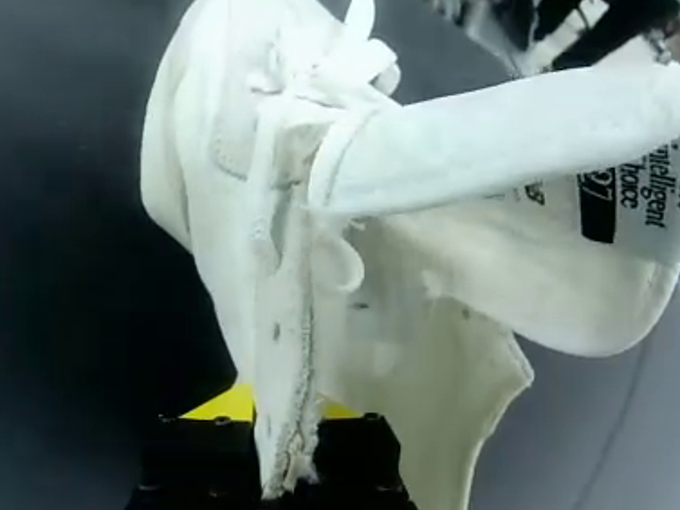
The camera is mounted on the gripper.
What depth would a depth sensor at the camera report for the surface at (531, 17)?

about 85.2 centimeters

Give me the depth of the surface at (538, 409).

about 26.6 centimeters

What's the camera's distance to the surface at (478, 473)?

about 24.3 centimeters

The surface at (31, 321) is how far from the camera?

about 16.1 centimeters

Give me the range from the camera to the surface at (64, 114).

about 17.5 centimeters

What depth does the camera see the surface at (493, 47) at?

about 89.4 centimeters

Length of the straight line joining the surface at (478, 473) and the surface at (538, 409)?

about 7.1 centimeters

